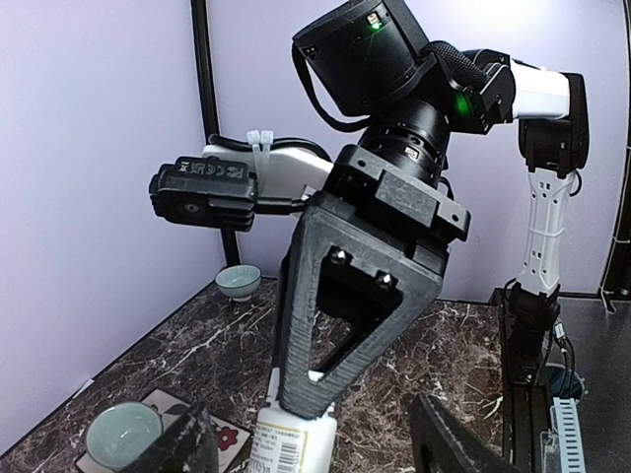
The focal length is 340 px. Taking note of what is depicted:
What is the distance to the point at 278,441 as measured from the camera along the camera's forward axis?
0.368 feet

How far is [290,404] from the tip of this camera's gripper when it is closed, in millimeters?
23

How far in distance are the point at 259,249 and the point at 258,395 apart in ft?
1.669

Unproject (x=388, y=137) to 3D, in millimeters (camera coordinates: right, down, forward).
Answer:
(46, -56, 179)

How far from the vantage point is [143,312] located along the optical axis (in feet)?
2.296

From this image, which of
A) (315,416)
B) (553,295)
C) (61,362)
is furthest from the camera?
(61,362)

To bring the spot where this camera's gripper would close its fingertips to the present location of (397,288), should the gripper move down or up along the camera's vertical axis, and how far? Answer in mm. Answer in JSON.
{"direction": "up", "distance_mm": 34}

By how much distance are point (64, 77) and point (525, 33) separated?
0.890 m

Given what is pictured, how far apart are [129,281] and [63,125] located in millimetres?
355

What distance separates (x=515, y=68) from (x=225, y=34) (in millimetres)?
756

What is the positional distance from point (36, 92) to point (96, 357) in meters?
0.525

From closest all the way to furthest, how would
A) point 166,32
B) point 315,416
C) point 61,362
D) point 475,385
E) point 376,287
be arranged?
point 315,416, point 376,287, point 475,385, point 61,362, point 166,32

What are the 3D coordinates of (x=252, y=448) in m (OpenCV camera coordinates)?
(-0.022, 0.085, 0.117)

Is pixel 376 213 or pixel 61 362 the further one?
pixel 61 362

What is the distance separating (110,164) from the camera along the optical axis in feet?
1.974

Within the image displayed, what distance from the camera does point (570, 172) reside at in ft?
1.137

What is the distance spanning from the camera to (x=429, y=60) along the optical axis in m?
0.178

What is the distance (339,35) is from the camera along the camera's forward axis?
0.152 m

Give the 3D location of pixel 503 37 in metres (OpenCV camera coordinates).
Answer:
(0.390, -0.398, 0.513)

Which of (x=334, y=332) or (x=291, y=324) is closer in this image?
(x=291, y=324)

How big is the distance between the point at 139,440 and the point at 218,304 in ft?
1.386

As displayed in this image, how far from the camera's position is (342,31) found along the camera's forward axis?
0.150 metres

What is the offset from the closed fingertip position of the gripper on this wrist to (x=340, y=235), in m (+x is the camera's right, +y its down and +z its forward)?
(0.011, -0.055, 0.039)

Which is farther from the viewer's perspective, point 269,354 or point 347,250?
point 269,354

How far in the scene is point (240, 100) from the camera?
0.810 meters

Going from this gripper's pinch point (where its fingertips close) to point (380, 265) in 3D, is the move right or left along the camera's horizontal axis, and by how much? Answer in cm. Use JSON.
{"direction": "right", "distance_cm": 2.6}

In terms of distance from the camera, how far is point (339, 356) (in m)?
0.132
